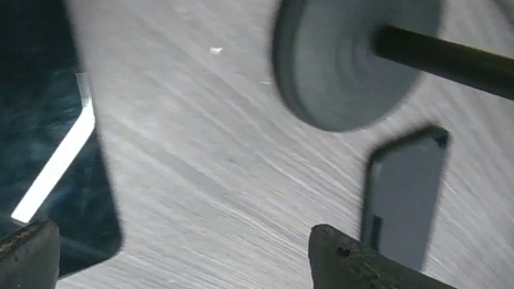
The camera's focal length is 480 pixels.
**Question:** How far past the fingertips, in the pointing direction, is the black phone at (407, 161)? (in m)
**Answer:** That'd be 0.137 metres.

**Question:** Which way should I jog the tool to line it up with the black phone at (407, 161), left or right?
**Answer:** The black phone at (407, 161)? right.

